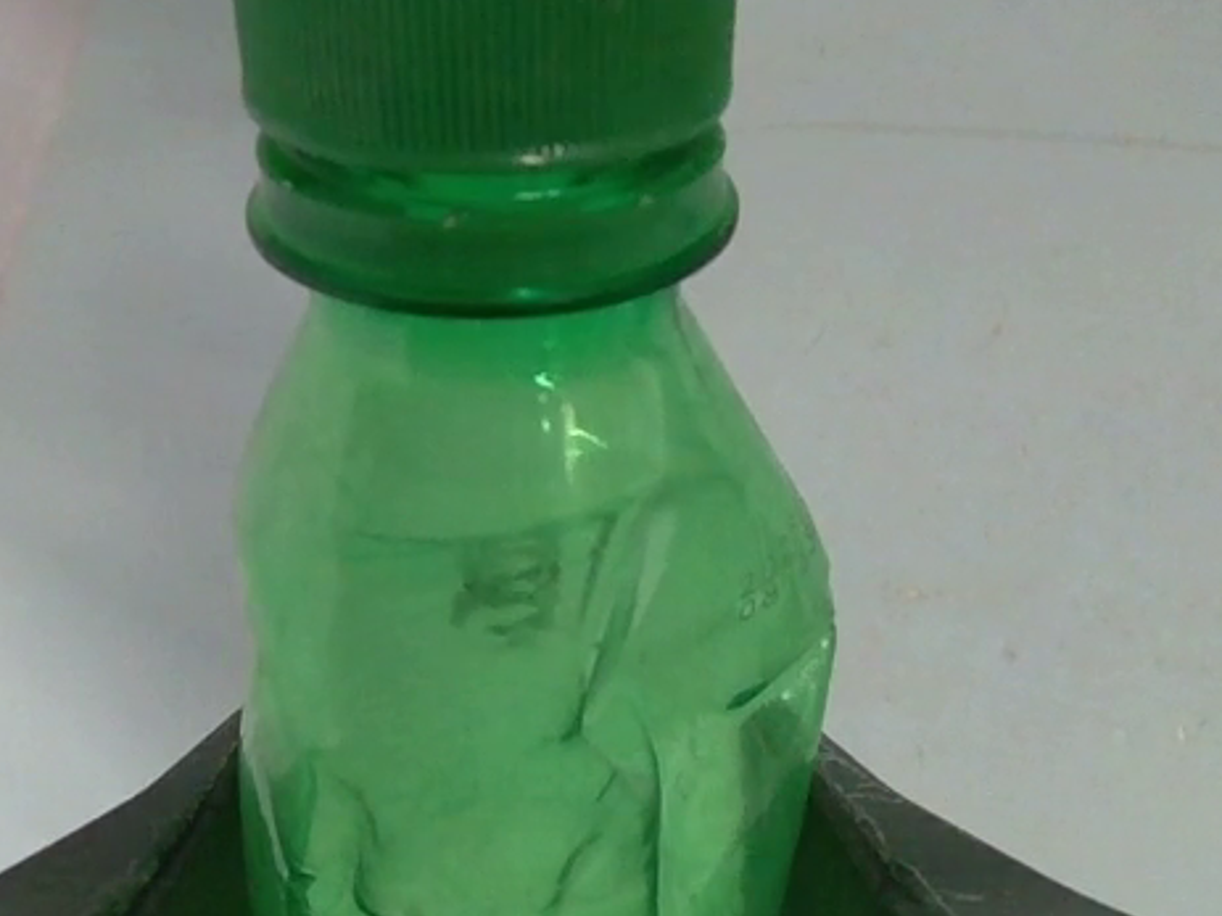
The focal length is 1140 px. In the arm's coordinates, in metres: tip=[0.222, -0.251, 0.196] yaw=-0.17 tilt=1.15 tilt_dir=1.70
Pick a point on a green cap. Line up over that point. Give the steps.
Green cap: pixel (471, 62)
Going straight down, the gripper lands at: (928, 750)
Gap right in the image ≈ 0.052 m (as if seen from straight overhead; perspective puts the point's pixel left of the landing spot)
Gap up in the image ≈ 0.028 m
Image right, in the arm's axes = (cos(yaw), sin(yaw)) = (cos(-0.17), sin(-0.17)) = (0.986, -0.169)
Image up, in the arm's axes = (-sin(yaw), cos(yaw)) = (0.169, 0.986)
Move = gap right × image right + gap up × image up = 0.052 × (0.986, -0.169) + 0.028 × (0.169, 0.986) = (0.056, 0.019) m
Target = tip + move = (0.222, -0.251) + (0.056, 0.019) = (0.278, -0.232) m
Length of the move = √(0.056² + 0.019²) = 0.059 m
Lined up before moving (within 0.02 m)? 0.059 ≥ 0.02, so no
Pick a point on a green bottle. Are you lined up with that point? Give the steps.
Green bottle: pixel (539, 589)
Going straight down, the gripper lands at: (928, 750)
Gap right in the image ≈ 0.042 m (as if seen from straight overhead; perspective puts the point's pixel left of the landing spot)
Gap up in the image ≈ 0.004 m
Image right, in the arm's axes = (cos(yaw), sin(yaw)) = (cos(-0.17), sin(-0.17)) = (0.986, -0.169)
Image up, in the arm's axes = (-sin(yaw), cos(yaw)) = (0.169, 0.986)
Move = gap right × image right + gap up × image up = 0.042 × (0.986, -0.169) + 0.004 × (0.169, 0.986) = (0.042, -0.003) m
Target = tip + move = (0.222, -0.251) + (0.042, -0.003) = (0.264, -0.254) m
Length of the move = √(0.042² + (-0.003)²) = 0.042 m
Lined up (within 0.02 m)? 0.042 ≥ 0.02, so no
